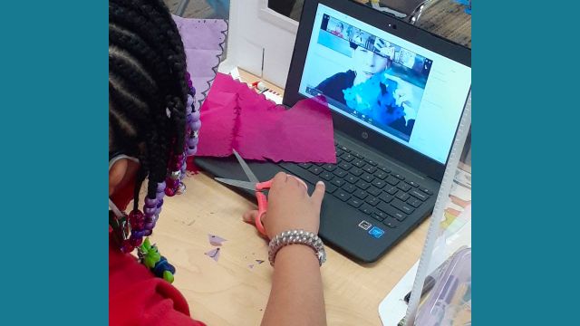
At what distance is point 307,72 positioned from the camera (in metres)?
1.27

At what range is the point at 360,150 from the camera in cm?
121

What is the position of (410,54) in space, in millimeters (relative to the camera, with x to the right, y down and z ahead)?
(197, -178, 1128)

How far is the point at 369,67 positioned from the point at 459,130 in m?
0.45

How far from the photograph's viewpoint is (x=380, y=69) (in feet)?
3.83

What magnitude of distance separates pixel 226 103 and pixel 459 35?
1.60ft

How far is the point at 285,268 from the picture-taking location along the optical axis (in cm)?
94

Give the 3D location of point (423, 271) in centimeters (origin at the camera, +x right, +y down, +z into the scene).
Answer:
(17, 14, 86)

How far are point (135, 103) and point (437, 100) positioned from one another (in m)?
0.61

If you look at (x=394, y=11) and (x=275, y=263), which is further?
(x=394, y=11)

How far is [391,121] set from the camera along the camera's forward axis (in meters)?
1.18

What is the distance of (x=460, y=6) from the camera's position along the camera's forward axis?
1.84 metres

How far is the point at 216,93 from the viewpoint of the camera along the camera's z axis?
1264 mm

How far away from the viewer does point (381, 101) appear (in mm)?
1183

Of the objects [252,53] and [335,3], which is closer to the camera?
[335,3]

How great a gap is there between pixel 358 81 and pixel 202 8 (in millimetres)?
367

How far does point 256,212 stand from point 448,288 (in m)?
0.35

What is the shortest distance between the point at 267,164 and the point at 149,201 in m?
0.39

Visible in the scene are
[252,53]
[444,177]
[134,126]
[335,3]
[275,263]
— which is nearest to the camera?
[134,126]

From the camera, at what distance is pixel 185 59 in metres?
0.72

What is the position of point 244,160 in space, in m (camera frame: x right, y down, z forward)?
(-0.08, 0.00, 1.17)

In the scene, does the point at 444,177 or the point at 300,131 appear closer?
the point at 444,177

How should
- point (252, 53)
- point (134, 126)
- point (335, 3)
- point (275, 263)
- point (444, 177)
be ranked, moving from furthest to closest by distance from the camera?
point (252, 53) > point (335, 3) > point (275, 263) > point (444, 177) > point (134, 126)
